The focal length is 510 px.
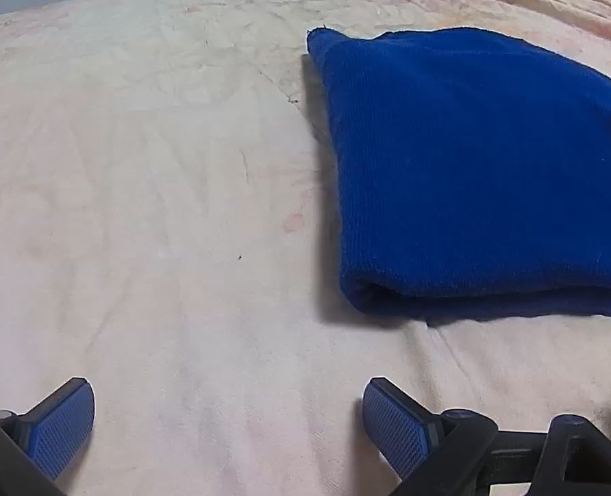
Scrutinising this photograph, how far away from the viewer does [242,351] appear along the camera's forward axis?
0.180 meters

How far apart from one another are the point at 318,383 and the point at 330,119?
0.474ft

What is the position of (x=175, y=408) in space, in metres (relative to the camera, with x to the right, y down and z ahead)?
(-0.042, 0.054, 0.160)

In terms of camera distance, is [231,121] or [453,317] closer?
[453,317]

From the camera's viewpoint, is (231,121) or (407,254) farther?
(231,121)

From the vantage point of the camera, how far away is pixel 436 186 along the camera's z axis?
0.213 meters

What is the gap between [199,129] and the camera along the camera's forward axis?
1.005ft

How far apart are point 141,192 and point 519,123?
8.06 inches

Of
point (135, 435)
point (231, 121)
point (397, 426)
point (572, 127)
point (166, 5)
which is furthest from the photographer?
point (166, 5)

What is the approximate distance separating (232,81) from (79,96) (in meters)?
0.120

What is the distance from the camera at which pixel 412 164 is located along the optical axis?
0.725ft

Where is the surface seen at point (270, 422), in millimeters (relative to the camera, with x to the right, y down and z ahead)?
(-10, 56, 158)

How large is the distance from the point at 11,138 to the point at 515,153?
1.043ft

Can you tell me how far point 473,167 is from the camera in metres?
0.224

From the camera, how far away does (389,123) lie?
243 mm

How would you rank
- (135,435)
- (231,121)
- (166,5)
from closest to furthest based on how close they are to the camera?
1. (135,435)
2. (231,121)
3. (166,5)

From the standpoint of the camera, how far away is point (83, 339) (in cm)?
18.1

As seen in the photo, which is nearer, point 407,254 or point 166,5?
point 407,254

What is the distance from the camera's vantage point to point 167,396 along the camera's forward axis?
16.4cm

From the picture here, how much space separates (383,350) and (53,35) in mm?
521

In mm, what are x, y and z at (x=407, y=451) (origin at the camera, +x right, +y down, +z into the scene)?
(25, 46, 110)

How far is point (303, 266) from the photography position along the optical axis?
215 millimetres

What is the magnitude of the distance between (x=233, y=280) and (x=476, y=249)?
98mm
